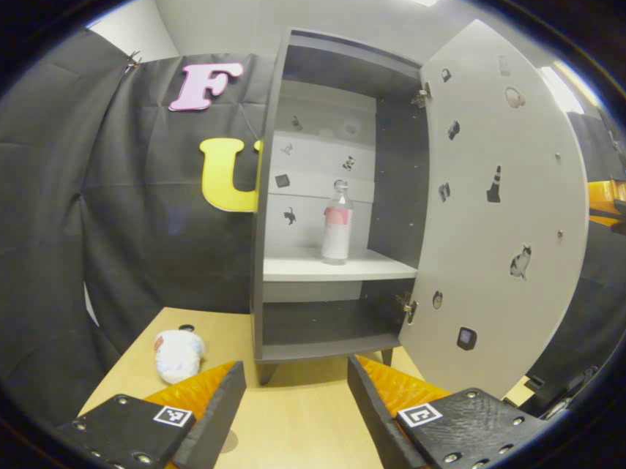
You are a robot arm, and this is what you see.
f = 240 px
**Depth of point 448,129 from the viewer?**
15.8 inches.

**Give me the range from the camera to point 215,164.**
31.3 inches.

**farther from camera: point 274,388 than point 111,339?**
No.

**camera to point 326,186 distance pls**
29.1 inches.

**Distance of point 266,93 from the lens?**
33.3 inches.

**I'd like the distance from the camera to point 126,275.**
28.9 inches.

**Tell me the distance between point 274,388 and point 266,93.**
48.0 inches.

